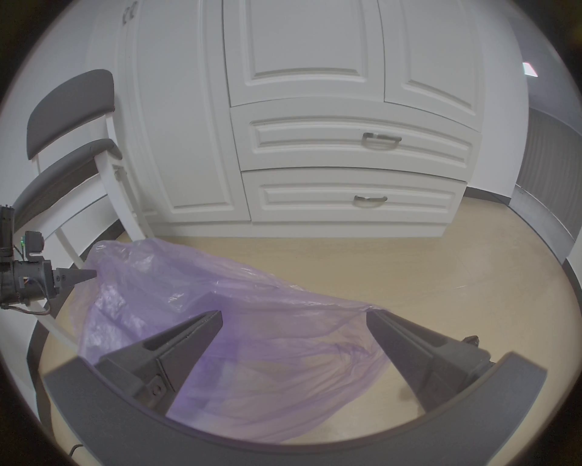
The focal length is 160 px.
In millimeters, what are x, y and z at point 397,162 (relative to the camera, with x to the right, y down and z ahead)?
(304, -202, 373)

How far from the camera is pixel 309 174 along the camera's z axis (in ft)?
1.43

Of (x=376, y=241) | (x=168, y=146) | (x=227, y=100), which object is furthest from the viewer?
(x=376, y=241)

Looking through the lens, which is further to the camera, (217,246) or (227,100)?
(217,246)

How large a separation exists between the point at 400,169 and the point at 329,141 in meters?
0.23

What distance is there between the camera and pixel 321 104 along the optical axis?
0.31m

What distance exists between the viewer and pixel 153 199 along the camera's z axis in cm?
52.2

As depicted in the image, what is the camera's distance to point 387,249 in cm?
51.0

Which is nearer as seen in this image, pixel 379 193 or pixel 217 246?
pixel 379 193

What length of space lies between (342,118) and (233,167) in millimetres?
333

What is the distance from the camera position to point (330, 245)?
0.55m

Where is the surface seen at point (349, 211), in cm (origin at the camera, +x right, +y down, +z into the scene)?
(19.1, -7.2, 49.5)

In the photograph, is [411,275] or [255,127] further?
[411,275]

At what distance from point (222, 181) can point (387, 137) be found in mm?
499

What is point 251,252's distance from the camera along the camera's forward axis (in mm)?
545

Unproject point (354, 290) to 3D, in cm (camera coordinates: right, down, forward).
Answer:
(17.3, 15.5, 39.5)

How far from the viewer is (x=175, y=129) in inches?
14.20

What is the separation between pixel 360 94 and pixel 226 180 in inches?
17.66

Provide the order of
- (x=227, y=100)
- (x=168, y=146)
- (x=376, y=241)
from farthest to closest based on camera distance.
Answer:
(x=376, y=241) > (x=168, y=146) > (x=227, y=100)

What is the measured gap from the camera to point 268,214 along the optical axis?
529mm

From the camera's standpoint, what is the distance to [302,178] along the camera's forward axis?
443mm

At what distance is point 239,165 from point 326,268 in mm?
408

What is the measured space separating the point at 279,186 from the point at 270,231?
184 mm
